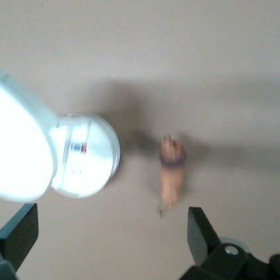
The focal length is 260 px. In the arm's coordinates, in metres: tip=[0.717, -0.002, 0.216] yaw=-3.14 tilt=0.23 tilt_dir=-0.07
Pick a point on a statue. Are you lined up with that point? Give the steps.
Statue: pixel (171, 171)
Spot straight below the gripper: (156, 156)
Gap right in the picture ≈ 0.026 m
Gap up in the picture ≈ -0.005 m
Picture right, in the arm's axes = (cos(yaw), sin(yaw)) = (cos(-3.14), sin(-3.14)) = (-1.000, -0.002)
Picture up, in the arm's axes = (-sin(yaw), cos(yaw)) = (0.002, -1.000)
Move = gap right × picture right + gap up × picture up = 0.026 × (-1.000, -0.002) + (-0.005) × (0.002, -1.000) = (-0.026, 0.005) m
Target = tip + move = (0.717, -0.002) + (-0.026, 0.005) = (0.691, 0.003) m
Distance to move = √((-0.026)² + 0.005²) = 0.026 m
Lined up (within 0.02 m)? 0.026 ≥ 0.02, so no
